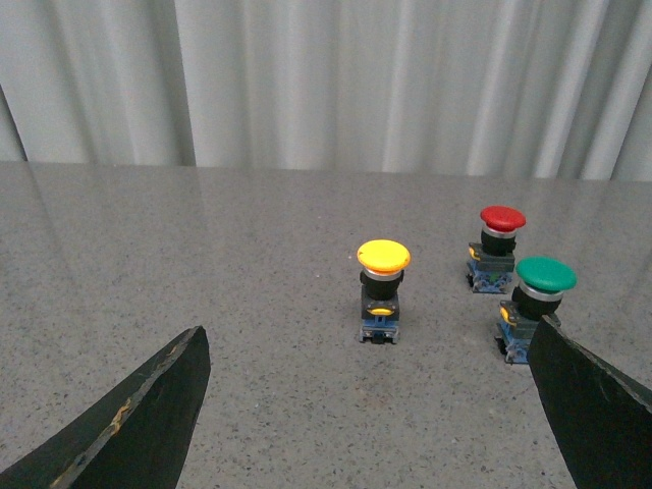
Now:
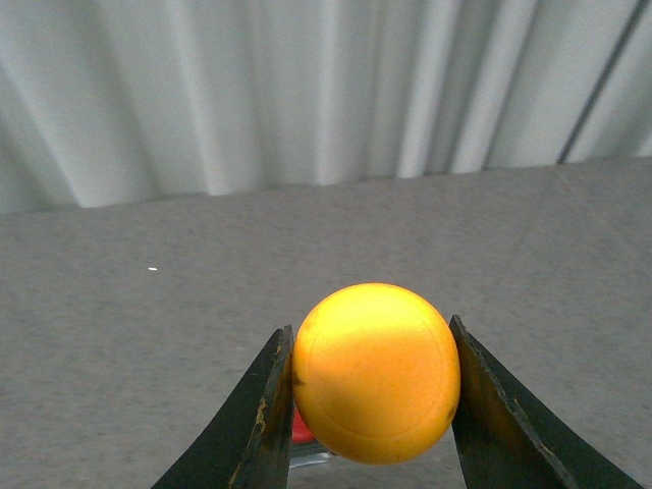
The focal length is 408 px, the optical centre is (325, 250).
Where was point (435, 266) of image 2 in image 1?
[578, 217]
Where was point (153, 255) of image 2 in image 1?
[348, 193]
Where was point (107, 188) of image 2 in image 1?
[313, 157]
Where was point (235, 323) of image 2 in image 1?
[420, 225]
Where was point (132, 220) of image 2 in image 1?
[328, 178]
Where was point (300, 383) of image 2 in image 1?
moved
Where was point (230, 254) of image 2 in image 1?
[407, 197]
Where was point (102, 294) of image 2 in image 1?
[316, 205]
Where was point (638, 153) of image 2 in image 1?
out of view
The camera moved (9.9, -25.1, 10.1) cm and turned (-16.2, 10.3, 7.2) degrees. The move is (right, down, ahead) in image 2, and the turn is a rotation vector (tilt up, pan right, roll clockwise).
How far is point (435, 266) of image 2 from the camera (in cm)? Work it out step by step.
Same point in image 1: (578, 217)
Lens distortion: small
Without the rotation = (578, 217) rotated by (16.2, -10.3, -7.2) degrees = (487, 76)
Disparity in y = 76 - 266 = -190 px
Pixels from centre = 76 - 250 = -174 px
Depth = (focal length * move down - pixels from centre * move ahead) / disparity = (408 * (-25.1) - (-174) * 10.1) / (-190) = (-10240.8 - (-1757.4)) / (-190) = -8483.4 / (-190) = 44.6 cm
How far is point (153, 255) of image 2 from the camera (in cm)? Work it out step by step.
Same point in image 1: (348, 193)
Lens distortion: small
Without the rotation = (348, 193) rotated by (16.2, -10.3, -7.2) degrees = (257, 68)
Disparity in y = 68 - 255 = -187 px
Pixels from centre = 68 - 250 = -182 px
Depth = (focal length * move down - pixels from centre * move ahead) / disparity = (408 * (-25.1) - (-182) * 10.1) / (-187) = (-10240.8 - (-1838.2)) / (-187) = -8402.6 / (-187) = 44.9 cm
